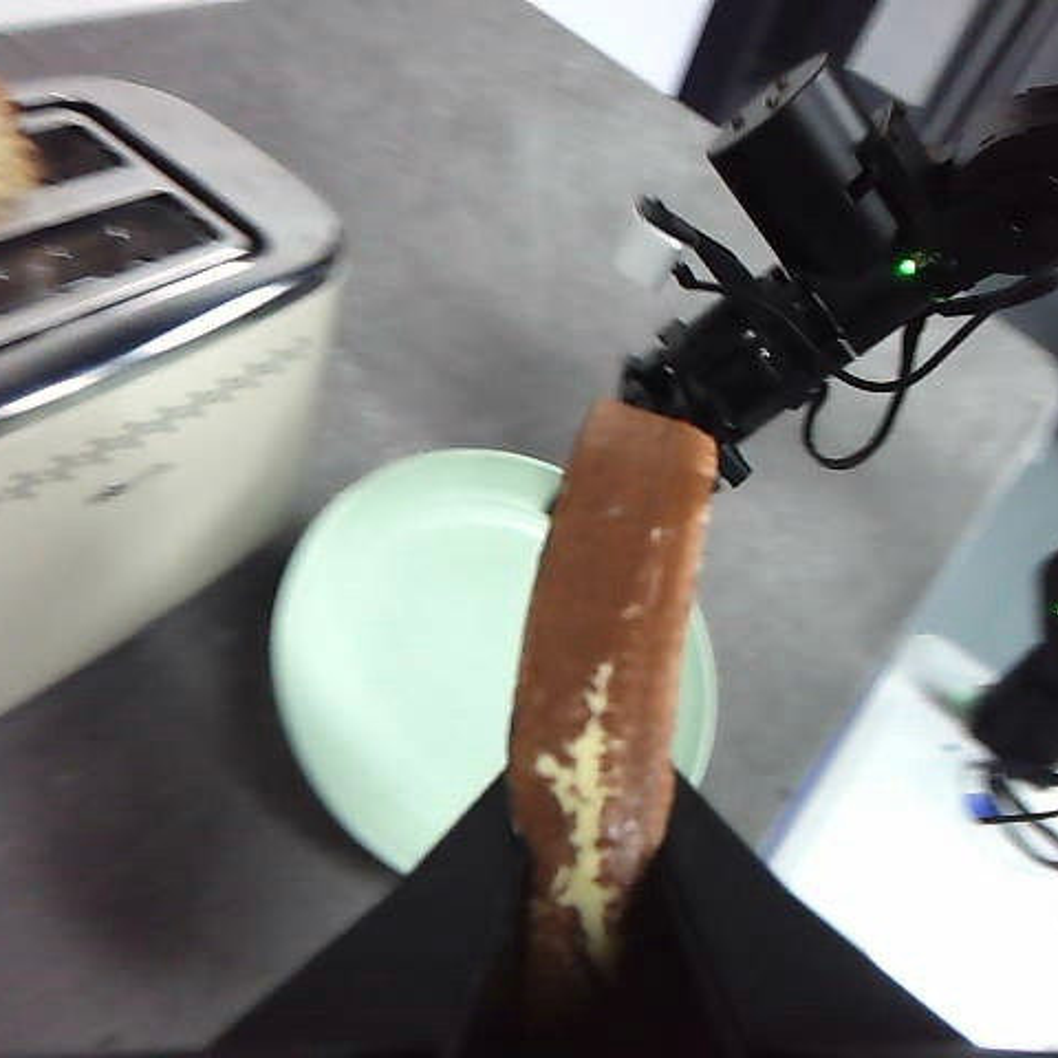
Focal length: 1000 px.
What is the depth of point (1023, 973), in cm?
50.1
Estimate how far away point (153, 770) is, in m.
0.43
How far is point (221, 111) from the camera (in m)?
0.78
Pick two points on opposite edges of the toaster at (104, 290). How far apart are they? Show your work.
True size ≈ 24.2 cm
Edge pixels: (104, 78), (104, 651)
Size in the image = 651 − 78 = 573 px
